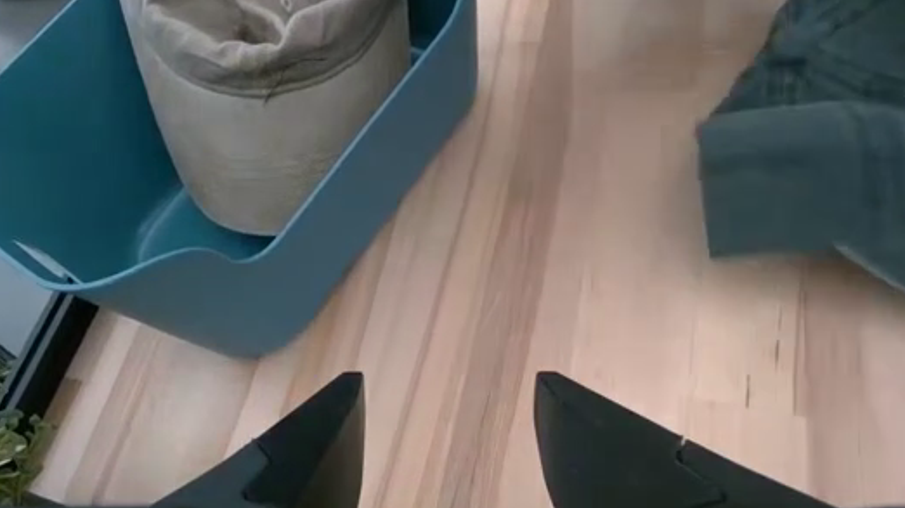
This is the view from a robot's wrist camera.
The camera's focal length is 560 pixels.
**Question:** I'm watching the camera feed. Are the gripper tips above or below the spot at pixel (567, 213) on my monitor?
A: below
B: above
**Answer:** A

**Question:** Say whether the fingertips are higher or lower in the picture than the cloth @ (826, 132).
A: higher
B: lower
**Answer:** B

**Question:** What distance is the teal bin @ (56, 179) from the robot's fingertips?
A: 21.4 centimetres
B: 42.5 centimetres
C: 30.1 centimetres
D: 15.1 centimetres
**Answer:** C

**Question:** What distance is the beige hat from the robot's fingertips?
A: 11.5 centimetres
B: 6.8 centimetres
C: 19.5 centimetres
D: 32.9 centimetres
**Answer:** C

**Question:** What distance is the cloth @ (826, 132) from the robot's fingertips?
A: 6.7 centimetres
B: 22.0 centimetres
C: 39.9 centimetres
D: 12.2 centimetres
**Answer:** B

